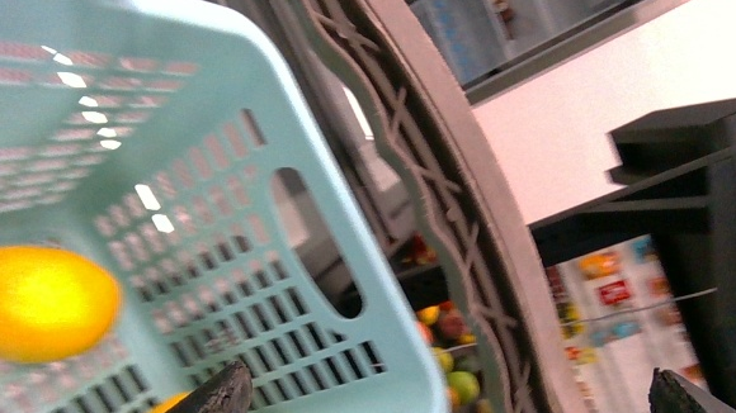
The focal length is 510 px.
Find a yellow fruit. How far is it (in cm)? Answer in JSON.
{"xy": [51, 303], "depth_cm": 27.8}
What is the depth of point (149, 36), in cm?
23.6
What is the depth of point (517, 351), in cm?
11.5
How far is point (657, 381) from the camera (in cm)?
10.0
